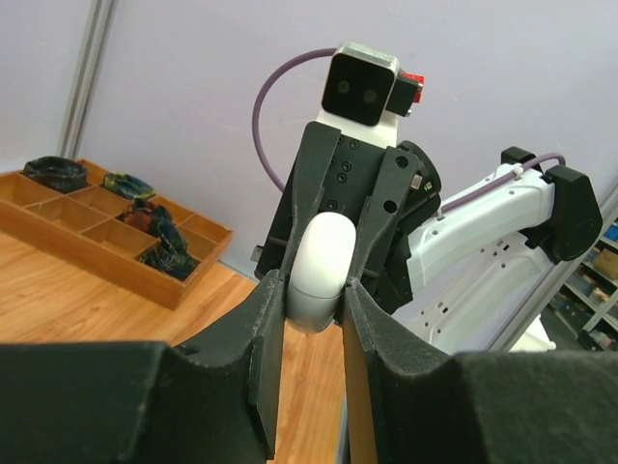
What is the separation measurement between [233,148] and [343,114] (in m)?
0.573

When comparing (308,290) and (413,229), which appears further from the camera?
(413,229)

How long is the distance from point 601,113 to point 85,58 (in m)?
0.982

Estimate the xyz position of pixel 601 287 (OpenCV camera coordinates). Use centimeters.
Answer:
(284.4, 51.8, 370.2)

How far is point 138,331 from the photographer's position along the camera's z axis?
1.653ft

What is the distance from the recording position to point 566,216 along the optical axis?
39.6 centimetres

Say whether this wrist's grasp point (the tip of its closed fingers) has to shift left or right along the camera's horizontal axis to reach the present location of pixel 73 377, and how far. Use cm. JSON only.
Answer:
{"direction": "left", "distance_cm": 2.0}

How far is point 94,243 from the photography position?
1.786ft

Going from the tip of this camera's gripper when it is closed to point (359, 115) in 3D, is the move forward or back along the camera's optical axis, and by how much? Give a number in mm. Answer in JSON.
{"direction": "forward", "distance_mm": 97}

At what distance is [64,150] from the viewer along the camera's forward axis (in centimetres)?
81.7

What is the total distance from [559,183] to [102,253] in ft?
1.940

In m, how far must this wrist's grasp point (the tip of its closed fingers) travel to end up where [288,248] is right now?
0.032

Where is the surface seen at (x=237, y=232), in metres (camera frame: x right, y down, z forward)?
(-0.171, -0.006, 0.828)

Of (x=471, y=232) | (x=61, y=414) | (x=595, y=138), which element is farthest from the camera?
(x=595, y=138)

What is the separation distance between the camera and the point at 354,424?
85 mm

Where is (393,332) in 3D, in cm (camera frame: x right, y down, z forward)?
(1.9, 2.3, 8.9)

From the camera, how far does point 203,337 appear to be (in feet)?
0.272

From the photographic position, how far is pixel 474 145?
0.702 m

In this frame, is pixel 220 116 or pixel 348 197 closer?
pixel 348 197

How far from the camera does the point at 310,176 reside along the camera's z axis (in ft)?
0.696

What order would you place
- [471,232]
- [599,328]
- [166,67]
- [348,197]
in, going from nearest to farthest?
[348,197], [471,232], [166,67], [599,328]

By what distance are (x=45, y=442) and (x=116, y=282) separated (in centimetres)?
60.2

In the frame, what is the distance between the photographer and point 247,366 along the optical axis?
7.0 cm

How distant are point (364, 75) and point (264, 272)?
0.441 ft

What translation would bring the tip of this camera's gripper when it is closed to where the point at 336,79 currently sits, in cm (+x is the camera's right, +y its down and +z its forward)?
(1.4, -11.6, 8.6)

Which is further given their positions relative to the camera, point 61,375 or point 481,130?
point 481,130

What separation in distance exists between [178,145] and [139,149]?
0.301 feet
